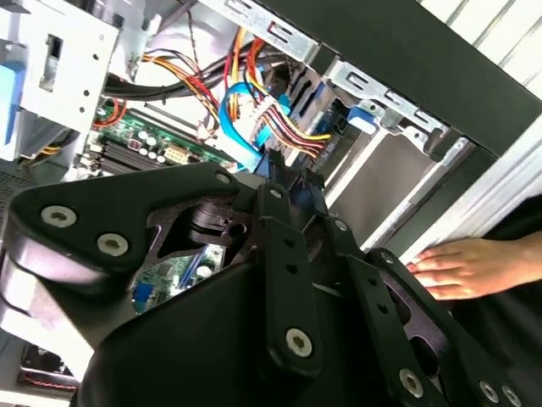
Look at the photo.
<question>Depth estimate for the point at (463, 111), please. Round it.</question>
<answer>18 centimeters or so.</answer>
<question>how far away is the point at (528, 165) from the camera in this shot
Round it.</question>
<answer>I'd say 42 centimeters.</answer>
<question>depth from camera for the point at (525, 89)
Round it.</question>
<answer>I'd estimate 18 centimeters.</answer>
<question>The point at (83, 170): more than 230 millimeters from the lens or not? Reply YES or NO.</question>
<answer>YES</answer>
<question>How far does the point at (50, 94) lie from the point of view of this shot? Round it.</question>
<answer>It's roughly 17 centimeters from the lens.</answer>
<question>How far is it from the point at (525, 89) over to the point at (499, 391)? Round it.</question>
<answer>My estimate is 17 centimeters.</answer>
